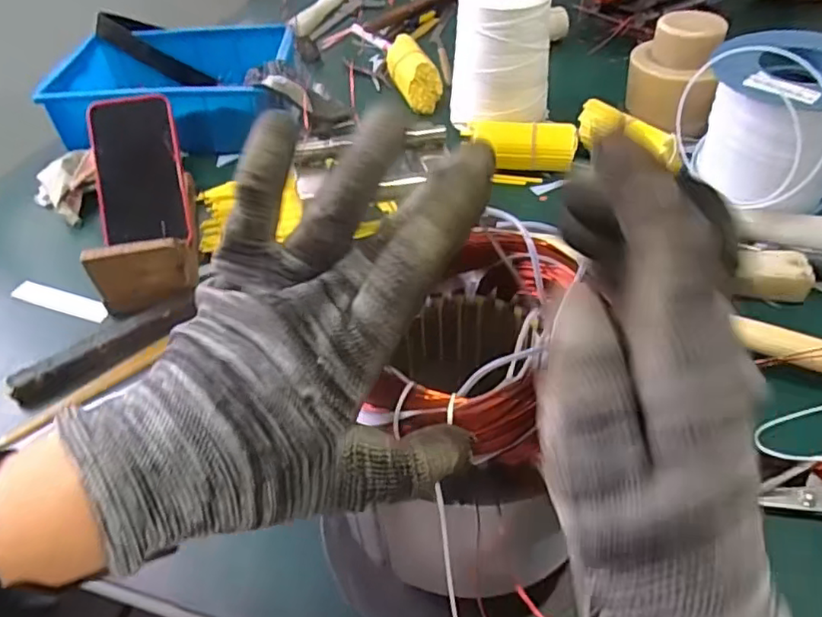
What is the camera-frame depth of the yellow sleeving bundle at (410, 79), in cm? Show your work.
Edges: (391, 43), (436, 107)
Physical size parallel to the image plane ~ 10.9 cm
Size in pixels = sqrt((436 - 391)**2 + (107 - 43)**2) = 78 px
Focal length ~ 600 px
Distance from the camera = focal length * physical size / size in pixels = 600 * 10.9 / 78 = 83.8 cm
